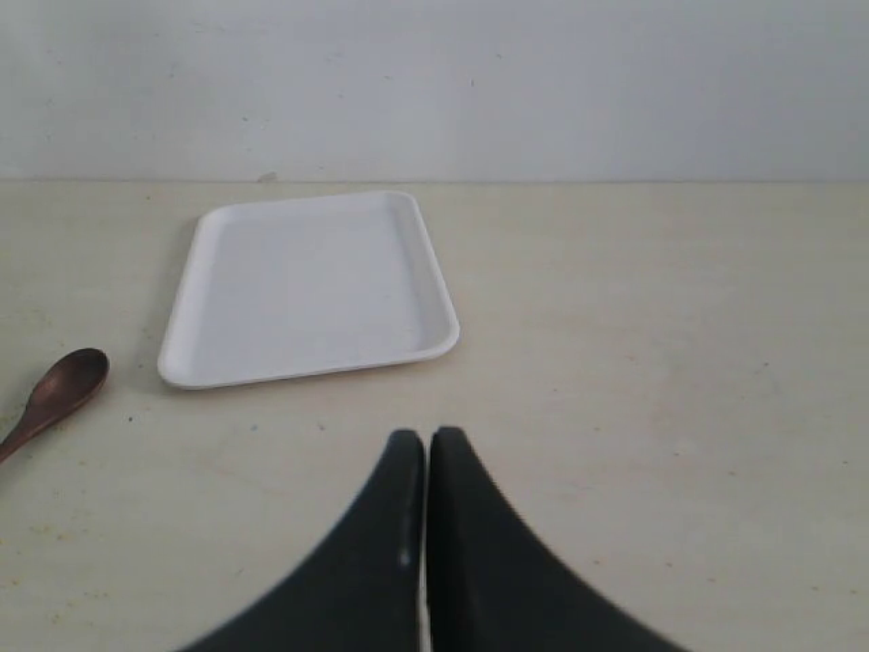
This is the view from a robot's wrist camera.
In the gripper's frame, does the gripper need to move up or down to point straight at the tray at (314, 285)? Down.
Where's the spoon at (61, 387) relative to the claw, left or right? Left.
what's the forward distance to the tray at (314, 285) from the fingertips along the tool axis 39.0 centimeters.
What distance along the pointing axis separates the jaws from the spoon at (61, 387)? 26.7 centimeters.
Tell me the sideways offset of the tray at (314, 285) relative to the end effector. Left: 8.6 centimeters.
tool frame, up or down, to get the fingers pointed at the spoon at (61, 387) Down.
